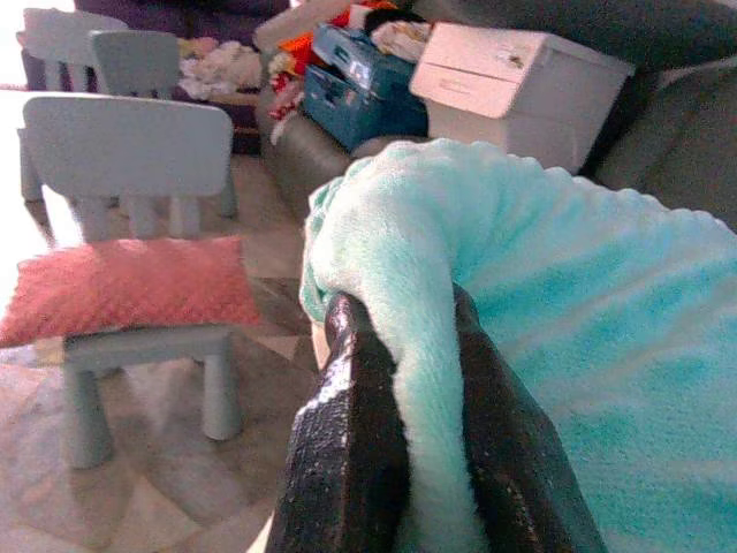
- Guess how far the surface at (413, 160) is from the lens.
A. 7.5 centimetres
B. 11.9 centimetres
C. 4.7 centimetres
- B
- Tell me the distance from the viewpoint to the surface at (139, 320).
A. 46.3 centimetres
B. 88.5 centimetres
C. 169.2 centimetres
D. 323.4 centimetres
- B
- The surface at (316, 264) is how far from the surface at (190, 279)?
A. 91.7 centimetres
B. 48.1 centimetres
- A
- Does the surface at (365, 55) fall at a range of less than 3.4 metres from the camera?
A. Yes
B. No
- A
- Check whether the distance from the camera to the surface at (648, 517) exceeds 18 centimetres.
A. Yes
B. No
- B
